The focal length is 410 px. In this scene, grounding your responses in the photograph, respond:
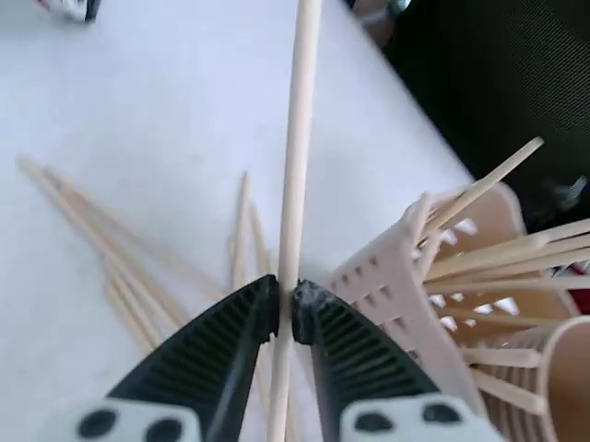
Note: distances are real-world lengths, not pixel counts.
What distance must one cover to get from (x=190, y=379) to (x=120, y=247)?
0.709ft

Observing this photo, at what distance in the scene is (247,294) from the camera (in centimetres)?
12.3

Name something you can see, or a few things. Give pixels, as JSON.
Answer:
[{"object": "chopstick", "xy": [299, 139]}]

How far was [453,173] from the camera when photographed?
1.393 ft

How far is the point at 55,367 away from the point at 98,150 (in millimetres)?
145

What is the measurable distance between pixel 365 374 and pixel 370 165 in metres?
0.310

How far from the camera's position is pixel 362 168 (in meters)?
0.379

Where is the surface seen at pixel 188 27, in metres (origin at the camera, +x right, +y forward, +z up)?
(-0.096, 0.351, 0.164)

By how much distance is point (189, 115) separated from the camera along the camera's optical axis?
0.328 m

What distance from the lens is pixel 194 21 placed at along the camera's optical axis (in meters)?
0.356

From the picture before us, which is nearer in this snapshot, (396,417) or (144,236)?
(396,417)

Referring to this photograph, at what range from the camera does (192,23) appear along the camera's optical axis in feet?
1.160

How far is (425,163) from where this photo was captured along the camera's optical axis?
414 millimetres

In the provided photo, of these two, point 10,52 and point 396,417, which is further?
point 10,52

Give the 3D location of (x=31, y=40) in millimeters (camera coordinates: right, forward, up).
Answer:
(-195, 298, 130)

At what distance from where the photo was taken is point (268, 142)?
34.8cm

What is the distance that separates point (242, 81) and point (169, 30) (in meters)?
0.070

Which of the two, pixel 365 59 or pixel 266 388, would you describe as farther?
pixel 365 59
